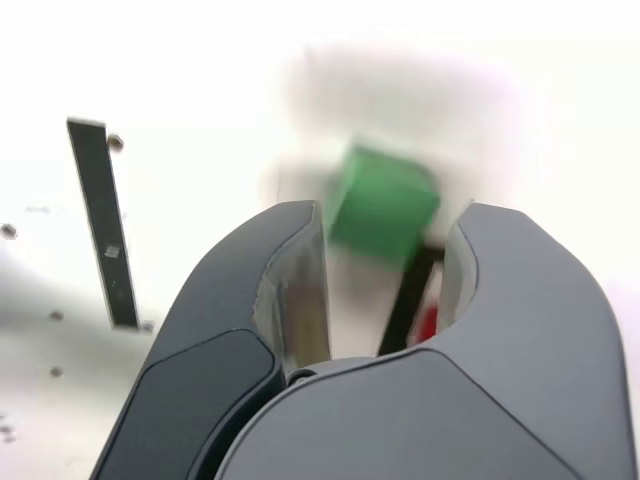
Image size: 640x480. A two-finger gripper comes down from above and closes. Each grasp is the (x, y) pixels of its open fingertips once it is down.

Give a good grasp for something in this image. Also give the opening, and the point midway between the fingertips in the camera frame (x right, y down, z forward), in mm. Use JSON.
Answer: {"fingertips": [[308, 212], [452, 183]], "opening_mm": 70, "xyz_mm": [30, -21, 191]}

